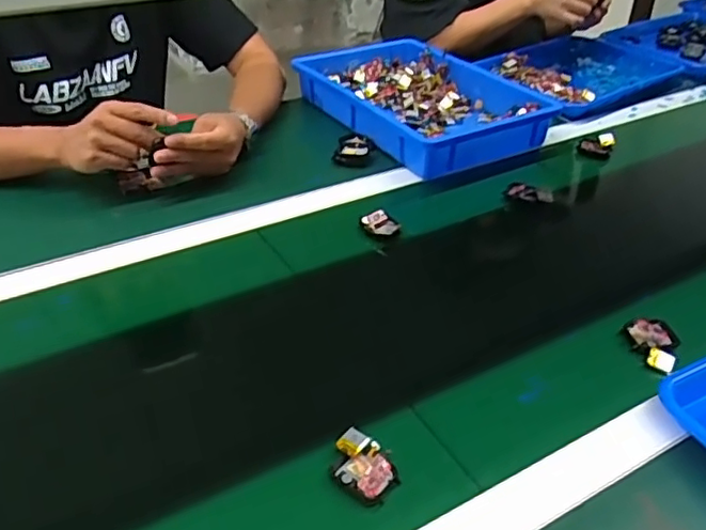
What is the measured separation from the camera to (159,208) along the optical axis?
770mm

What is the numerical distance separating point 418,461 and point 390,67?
2.578 feet

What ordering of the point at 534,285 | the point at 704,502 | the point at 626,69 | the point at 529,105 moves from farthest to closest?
the point at 534,285
the point at 626,69
the point at 529,105
the point at 704,502

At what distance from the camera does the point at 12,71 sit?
0.905 metres

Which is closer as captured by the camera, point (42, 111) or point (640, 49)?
point (42, 111)

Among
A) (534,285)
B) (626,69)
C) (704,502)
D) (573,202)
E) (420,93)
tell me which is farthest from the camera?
(573,202)

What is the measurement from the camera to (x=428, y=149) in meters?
0.798

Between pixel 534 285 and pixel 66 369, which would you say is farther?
pixel 534 285

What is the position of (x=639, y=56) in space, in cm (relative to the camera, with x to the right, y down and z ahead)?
(55.5, -40.5, 122.8)

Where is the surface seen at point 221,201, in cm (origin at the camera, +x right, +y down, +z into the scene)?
(-16.2, -7.8, 77.9)

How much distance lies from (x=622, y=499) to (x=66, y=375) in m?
0.801

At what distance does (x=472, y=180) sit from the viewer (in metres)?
0.903

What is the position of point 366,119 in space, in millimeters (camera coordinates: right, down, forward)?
(20, -206, 894)

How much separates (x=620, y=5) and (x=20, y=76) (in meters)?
1.988

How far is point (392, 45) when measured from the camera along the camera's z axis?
1.107m

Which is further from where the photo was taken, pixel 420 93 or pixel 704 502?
pixel 420 93

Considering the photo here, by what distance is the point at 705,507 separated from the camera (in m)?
0.466

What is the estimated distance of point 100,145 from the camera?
28.40 inches

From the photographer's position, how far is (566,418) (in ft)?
1.638

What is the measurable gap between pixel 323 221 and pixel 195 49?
0.469m

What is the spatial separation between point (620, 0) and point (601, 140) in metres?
1.544

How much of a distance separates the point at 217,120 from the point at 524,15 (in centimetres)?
64.7

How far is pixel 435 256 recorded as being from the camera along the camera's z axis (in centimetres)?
140.0
